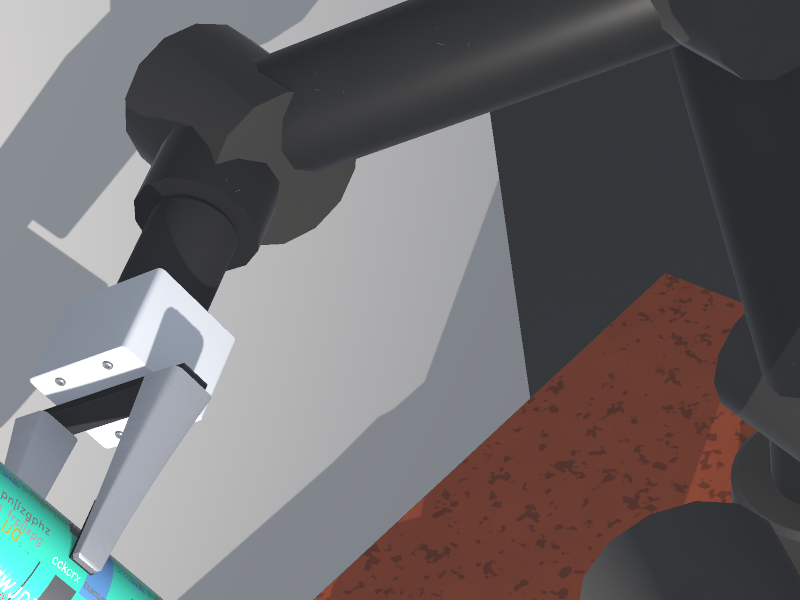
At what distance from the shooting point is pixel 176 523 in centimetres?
135.1

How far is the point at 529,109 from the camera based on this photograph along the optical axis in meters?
2.921

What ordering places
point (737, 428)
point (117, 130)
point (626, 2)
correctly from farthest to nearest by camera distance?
1. point (737, 428)
2. point (117, 130)
3. point (626, 2)

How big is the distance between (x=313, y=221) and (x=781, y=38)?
0.271 meters

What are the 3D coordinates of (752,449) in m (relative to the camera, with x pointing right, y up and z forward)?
(0.218, -0.092, 1.214)

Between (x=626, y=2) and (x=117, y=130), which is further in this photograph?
(x=117, y=130)

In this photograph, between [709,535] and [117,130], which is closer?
[709,535]

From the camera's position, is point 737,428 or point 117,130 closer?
point 117,130

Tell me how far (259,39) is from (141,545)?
1.155 feet

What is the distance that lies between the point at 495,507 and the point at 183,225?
0.371m

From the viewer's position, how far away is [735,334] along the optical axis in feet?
3.770

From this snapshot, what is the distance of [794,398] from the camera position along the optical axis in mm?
1112

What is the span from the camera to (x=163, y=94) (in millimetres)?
1029

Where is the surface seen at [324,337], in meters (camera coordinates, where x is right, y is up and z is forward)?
(-0.054, -0.027, 1.407)

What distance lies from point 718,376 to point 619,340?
208mm

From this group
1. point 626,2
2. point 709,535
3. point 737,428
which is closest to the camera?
point 709,535

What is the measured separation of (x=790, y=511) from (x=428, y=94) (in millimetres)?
374

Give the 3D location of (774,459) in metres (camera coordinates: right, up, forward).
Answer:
(0.224, -0.095, 1.174)

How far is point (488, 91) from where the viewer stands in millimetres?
964

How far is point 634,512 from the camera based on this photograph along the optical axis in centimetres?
123.6

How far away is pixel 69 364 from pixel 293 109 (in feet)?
0.585

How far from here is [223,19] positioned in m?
1.221

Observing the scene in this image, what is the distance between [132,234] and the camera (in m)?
1.224
